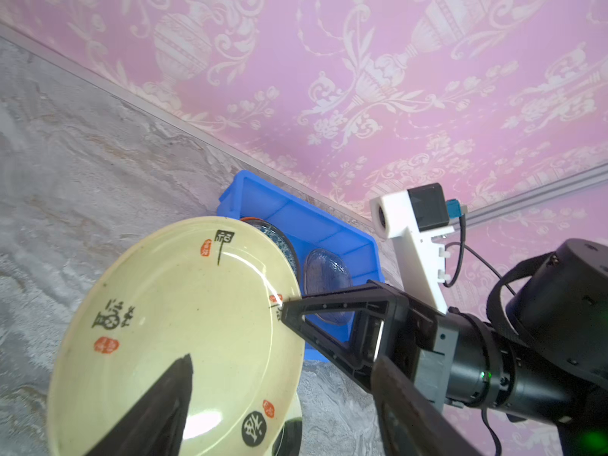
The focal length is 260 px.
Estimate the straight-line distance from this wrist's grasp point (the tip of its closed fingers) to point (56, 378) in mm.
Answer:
90

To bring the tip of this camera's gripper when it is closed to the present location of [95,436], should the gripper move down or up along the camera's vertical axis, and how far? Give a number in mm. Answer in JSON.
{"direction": "down", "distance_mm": 38}

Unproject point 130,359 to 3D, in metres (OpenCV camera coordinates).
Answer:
(-0.090, 0.064, 0.126)

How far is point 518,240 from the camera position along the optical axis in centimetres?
77.6

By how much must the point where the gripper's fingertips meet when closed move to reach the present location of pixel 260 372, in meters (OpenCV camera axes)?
(-0.024, 0.050, 0.094)

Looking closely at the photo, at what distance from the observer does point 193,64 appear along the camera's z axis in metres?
0.394

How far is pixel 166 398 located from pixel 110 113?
0.445m

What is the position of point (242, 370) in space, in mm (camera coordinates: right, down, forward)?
(-44, 94, 180)

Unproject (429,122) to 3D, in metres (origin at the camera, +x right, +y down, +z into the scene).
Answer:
(0.247, -0.197, 0.533)

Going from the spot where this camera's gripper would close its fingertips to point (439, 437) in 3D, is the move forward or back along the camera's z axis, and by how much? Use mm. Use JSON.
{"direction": "back", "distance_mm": 31}

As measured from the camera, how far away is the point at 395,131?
1.787 ft

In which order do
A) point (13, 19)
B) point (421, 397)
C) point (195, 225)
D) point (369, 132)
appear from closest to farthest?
point (421, 397) < point (195, 225) < point (13, 19) < point (369, 132)

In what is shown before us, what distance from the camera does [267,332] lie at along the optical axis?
197 millimetres

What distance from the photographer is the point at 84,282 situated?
280 mm

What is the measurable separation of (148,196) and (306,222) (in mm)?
278

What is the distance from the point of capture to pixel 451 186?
28.57 inches

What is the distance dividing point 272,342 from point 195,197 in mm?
307

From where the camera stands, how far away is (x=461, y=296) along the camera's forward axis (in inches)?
33.01

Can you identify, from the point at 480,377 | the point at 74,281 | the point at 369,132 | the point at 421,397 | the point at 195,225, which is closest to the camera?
the point at 421,397

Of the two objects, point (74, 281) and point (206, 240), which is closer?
point (206, 240)

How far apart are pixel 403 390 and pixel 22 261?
0.372 m

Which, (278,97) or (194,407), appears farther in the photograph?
(278,97)

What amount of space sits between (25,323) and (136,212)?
0.162m

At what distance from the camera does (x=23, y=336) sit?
0.233 metres

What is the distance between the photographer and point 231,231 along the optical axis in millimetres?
167

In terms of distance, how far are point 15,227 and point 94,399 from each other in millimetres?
272
